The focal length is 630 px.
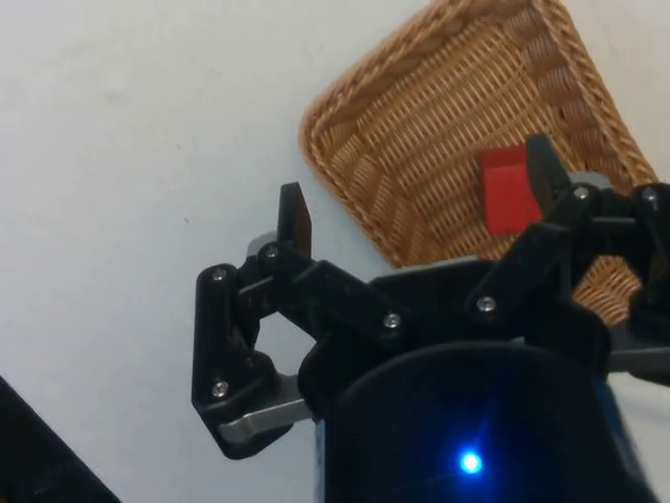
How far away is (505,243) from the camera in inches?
20.74

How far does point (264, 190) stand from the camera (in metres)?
0.546

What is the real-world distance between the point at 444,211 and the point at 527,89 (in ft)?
0.364

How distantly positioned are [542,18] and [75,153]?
1.271ft

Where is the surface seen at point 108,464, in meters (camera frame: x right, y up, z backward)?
(-0.262, -0.232, -0.736)

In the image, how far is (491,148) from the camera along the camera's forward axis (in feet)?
1.610

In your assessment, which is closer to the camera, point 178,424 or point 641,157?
point 641,157

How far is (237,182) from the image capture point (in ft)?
1.789

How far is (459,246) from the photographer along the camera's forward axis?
53.4 cm

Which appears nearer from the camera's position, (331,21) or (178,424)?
(331,21)

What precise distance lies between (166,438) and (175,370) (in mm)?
98

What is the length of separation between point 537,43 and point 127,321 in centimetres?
44.6

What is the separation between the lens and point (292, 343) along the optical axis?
0.621 metres

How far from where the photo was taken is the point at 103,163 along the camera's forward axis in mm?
552

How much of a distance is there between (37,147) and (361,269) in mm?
300

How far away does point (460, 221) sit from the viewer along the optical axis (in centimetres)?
52.3

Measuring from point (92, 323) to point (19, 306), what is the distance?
75 millimetres

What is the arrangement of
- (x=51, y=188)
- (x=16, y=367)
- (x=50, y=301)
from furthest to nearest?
(x=16, y=367), (x=50, y=301), (x=51, y=188)

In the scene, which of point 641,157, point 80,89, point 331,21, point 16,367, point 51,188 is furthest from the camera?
point 16,367

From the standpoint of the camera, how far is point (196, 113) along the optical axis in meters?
0.520

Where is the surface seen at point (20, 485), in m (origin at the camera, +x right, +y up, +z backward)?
(-0.380, -0.267, -0.769)

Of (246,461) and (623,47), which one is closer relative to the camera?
(623,47)

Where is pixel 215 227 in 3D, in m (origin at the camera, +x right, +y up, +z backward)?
(-0.109, 0.031, -0.569)
